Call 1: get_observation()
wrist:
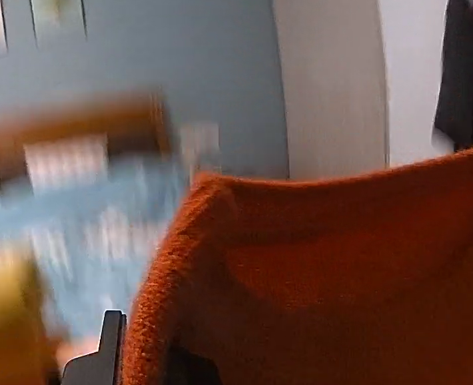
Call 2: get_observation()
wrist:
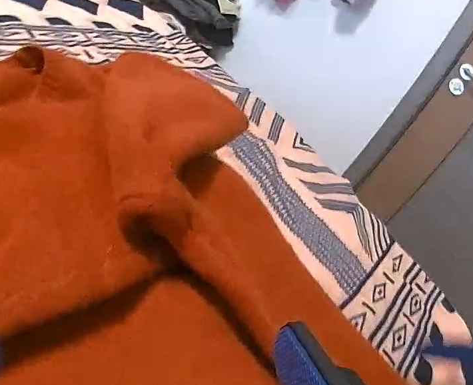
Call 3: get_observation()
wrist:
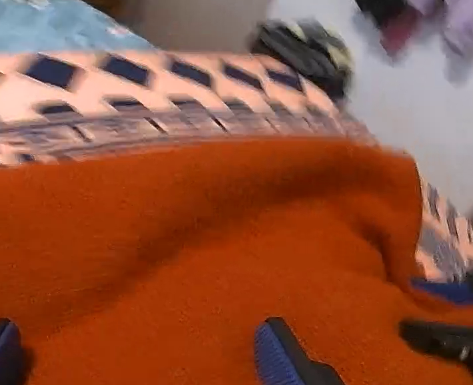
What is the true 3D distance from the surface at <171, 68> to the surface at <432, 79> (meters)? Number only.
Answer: 1.16
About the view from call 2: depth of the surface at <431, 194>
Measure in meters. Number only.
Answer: 1.30
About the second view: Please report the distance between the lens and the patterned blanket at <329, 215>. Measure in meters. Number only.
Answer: 0.39
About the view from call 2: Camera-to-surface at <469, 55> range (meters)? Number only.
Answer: 1.11
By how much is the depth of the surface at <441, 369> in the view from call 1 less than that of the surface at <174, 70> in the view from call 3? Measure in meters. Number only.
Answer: 0.29
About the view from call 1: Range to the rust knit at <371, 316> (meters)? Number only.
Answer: 0.14
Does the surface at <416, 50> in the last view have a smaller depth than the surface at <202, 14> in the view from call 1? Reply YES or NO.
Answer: YES
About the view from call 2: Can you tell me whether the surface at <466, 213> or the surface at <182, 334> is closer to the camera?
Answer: surface at <182, 334>
